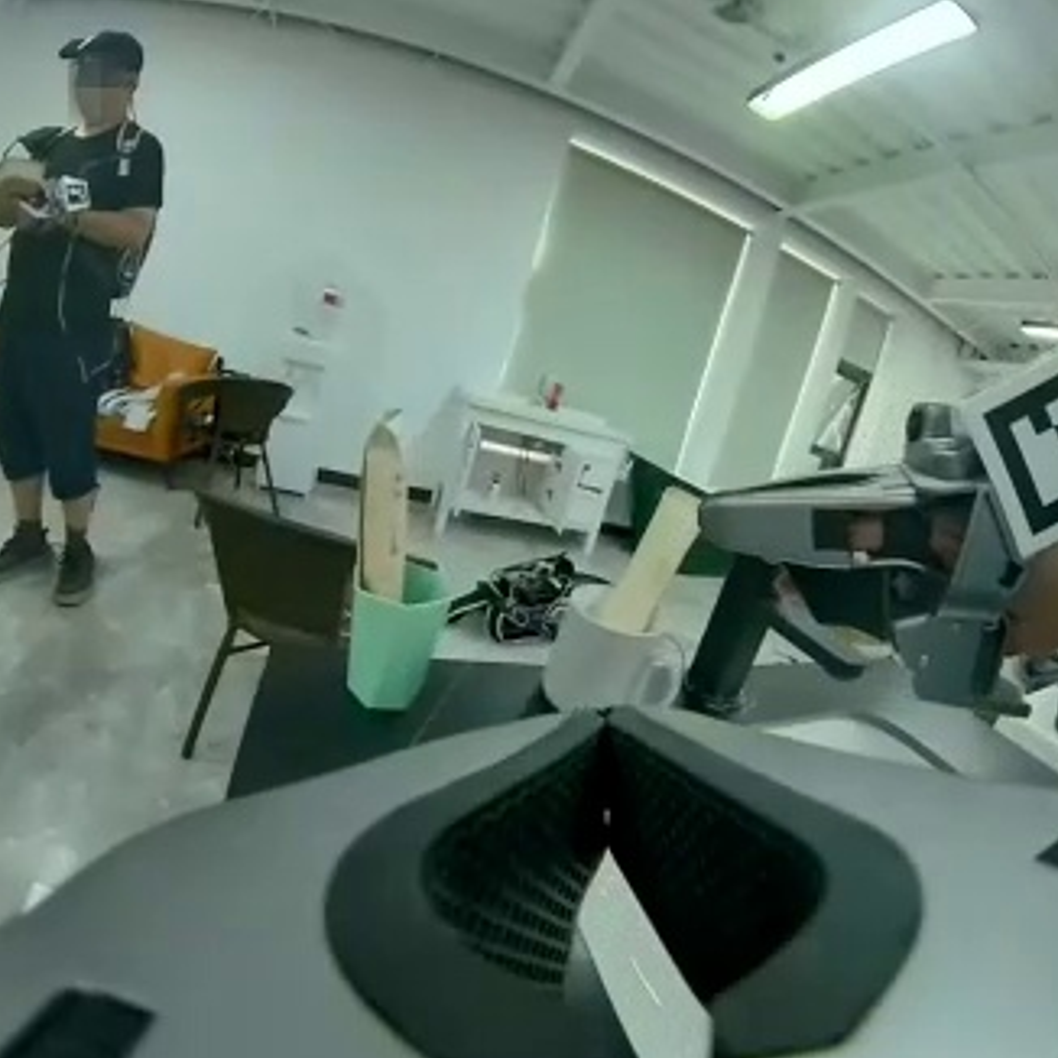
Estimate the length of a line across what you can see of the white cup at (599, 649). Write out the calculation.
Real size ≈ 10.1 cm
Edge pixels: (553, 649), (679, 649)
Size in the image = 679 - 553 = 126 px
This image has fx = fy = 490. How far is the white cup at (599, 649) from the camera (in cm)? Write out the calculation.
Distance from the camera = focal length * real size / size in the image = 490 * 10.1 / 126 = 39.3 cm
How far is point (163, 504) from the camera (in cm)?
186.5
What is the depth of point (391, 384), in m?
2.872
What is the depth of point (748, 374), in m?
3.884
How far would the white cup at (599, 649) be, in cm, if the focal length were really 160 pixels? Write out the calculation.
Distance from the camera = focal length * real size / size in the image = 160 * 10.1 / 126 = 12.8 cm
